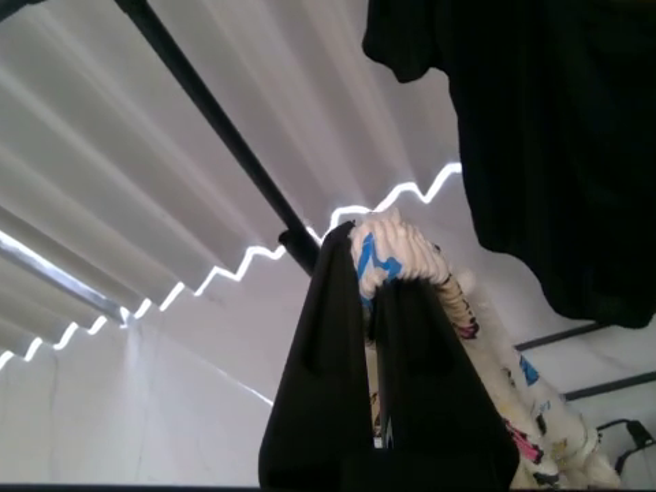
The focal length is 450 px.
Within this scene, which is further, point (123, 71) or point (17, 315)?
point (17, 315)

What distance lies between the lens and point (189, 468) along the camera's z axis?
4.331 feet

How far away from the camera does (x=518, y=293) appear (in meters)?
1.224

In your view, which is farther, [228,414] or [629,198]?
[228,414]

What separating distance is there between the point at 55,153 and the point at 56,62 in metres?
0.270

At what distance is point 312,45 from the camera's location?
1.052 metres

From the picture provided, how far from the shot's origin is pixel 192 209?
4.644 ft

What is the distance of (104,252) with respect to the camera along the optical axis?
1.501m

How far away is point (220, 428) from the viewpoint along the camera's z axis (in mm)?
1356

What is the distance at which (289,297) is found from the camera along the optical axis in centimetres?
149.9

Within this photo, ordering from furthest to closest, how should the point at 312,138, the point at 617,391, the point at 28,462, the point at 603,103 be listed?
the point at 28,462, the point at 312,138, the point at 617,391, the point at 603,103

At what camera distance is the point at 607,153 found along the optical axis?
48.9cm

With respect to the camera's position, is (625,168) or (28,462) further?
(28,462)

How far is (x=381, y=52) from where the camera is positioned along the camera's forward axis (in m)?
0.539

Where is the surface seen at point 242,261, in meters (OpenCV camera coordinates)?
(-0.312, 0.059, 1.622)

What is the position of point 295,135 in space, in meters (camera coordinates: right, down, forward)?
(-0.090, -0.308, 1.251)

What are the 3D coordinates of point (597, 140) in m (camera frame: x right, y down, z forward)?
(0.293, -0.115, 0.484)

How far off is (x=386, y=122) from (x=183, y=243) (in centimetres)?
78.6

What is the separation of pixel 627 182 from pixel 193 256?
1347mm

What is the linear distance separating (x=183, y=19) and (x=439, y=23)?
28.50 inches

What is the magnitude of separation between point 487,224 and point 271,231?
905 mm

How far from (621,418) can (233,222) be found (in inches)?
46.15

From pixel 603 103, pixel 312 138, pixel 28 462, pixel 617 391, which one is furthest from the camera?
pixel 28 462
